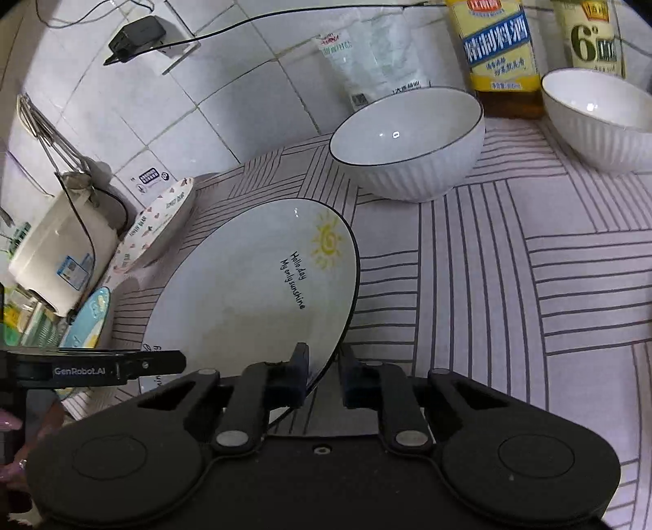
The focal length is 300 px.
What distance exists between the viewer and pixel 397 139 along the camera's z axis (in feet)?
0.776

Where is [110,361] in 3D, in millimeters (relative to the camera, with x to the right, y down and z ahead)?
(-137, 51, 158)

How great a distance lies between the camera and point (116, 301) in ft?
1.365

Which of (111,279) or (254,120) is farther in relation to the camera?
(111,279)

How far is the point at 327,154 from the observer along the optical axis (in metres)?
0.341

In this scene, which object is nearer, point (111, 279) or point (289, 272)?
point (289, 272)

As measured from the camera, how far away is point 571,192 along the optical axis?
158 mm

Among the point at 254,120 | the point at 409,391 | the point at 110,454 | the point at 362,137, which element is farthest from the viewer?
the point at 254,120

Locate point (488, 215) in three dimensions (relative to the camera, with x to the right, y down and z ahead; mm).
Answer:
(117, -47, 185)

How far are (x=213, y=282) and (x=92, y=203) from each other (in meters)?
0.551

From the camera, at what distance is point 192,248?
1.205 feet

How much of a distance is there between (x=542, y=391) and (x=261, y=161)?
0.426m

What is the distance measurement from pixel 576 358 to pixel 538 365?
23 millimetres

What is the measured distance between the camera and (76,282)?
482 millimetres

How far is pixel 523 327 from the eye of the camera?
135 mm

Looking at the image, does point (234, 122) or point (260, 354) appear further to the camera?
point (234, 122)

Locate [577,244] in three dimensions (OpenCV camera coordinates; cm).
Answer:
(16.2, -2.4, 13.9)

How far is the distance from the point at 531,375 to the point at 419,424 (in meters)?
0.102

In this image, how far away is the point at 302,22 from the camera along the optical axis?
10.13 inches

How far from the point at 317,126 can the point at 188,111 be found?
8.14 inches

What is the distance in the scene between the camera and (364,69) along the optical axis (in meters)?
0.255

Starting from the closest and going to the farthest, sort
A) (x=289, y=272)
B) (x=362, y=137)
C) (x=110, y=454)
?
1. (x=110, y=454)
2. (x=289, y=272)
3. (x=362, y=137)

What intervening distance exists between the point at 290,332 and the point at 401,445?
0.137 m
